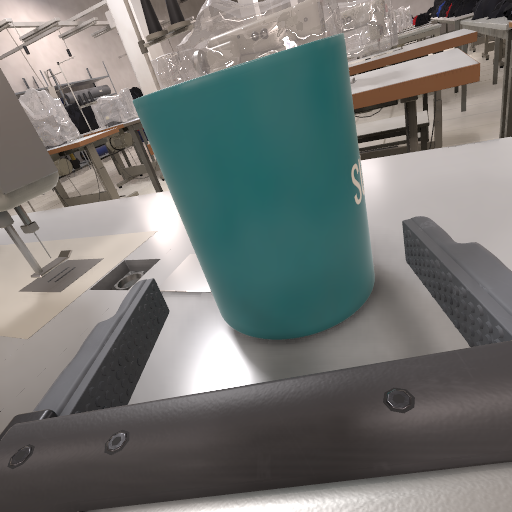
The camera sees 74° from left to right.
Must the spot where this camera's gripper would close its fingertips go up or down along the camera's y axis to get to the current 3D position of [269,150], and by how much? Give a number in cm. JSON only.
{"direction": "up", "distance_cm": 4.9}

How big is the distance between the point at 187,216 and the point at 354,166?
0.09 m

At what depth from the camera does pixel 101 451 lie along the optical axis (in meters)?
0.06

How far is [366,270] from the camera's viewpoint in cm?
19.0

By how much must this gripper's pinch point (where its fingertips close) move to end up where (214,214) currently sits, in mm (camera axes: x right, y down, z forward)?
(-28, -25, 3)

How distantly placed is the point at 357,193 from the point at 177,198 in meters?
0.09

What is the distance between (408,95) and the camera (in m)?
0.89

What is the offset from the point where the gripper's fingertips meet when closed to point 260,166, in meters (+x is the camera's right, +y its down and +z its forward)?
(-0.007, -0.043, -0.013)

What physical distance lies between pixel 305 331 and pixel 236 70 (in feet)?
0.42

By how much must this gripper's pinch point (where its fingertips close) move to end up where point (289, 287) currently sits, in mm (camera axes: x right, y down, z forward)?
(8, 10, 16)

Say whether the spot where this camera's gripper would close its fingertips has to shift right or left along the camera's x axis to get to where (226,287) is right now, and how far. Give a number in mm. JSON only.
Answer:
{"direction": "left", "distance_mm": 25}

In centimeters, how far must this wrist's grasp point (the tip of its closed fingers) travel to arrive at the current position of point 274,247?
1.1

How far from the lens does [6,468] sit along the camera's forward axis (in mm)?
64

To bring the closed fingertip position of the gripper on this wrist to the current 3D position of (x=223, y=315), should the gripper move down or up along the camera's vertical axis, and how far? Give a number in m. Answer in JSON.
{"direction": "down", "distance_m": 0.031}

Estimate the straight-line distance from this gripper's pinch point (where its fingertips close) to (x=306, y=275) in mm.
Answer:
21

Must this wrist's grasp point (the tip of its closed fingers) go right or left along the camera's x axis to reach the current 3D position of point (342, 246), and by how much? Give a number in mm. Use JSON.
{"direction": "right", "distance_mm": 34}

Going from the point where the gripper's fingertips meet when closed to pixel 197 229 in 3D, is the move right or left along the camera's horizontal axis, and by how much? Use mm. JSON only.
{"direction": "left", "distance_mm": 38}

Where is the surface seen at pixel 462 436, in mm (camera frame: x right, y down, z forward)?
(29, 25, 47)

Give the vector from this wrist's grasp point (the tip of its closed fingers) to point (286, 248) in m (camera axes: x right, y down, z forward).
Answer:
(0.005, -0.010, 0.006)

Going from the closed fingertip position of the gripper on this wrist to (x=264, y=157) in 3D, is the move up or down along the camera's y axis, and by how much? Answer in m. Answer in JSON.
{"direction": "up", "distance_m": 0.046}
